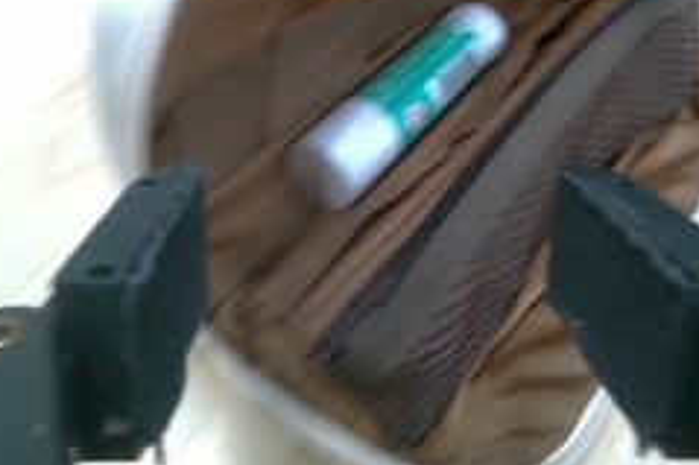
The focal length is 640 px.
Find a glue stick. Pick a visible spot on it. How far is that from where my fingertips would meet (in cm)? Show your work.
Where the fingertips would meet: pixel (373, 209), depth ≈ 11.4 cm
Glue stick: pixel (372, 127), depth ≈ 19.7 cm
Forward = object depth − fingertip depth = 19.7 − 11.4 = 8.3 cm
Right of the fingertips ≈ 0.7 cm
Down from the fingertips ≈ -2.0 cm
Total distance = √(forward² + right² + down²) = √(8.3² + 0.7² + (-2.0)²) = 8.6 cm
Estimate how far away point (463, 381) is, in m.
0.153
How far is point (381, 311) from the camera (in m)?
0.137
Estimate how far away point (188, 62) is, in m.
0.137
